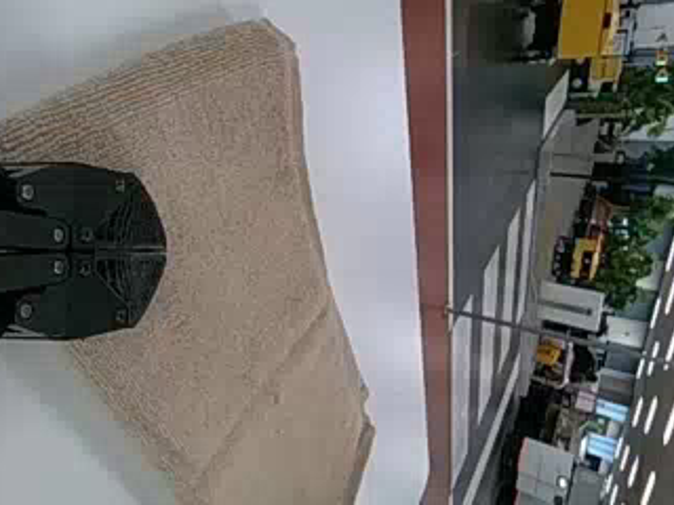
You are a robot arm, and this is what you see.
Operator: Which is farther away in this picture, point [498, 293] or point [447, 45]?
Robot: point [498, 293]
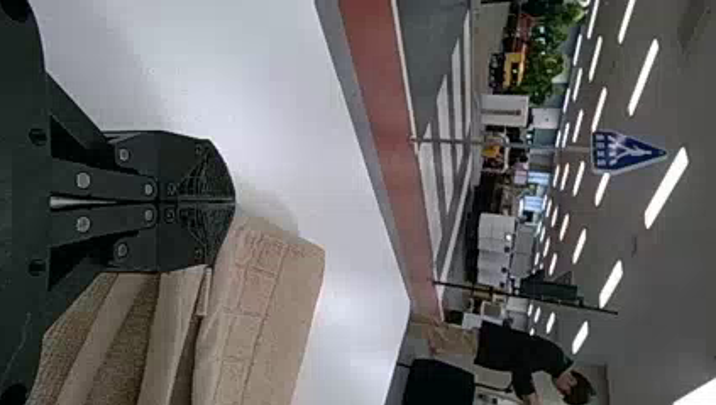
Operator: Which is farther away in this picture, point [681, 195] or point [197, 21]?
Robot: point [681, 195]
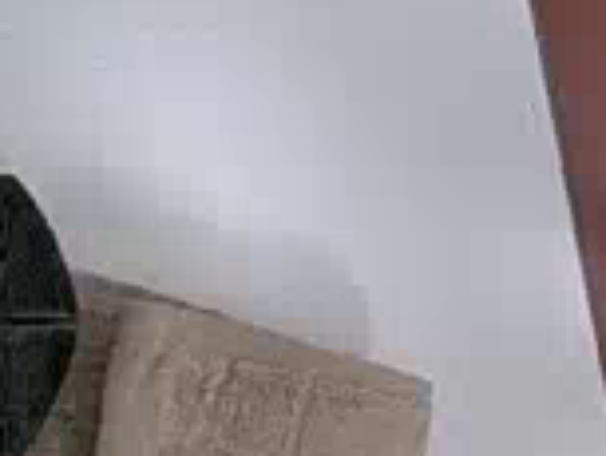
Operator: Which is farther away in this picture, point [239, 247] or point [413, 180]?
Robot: point [413, 180]
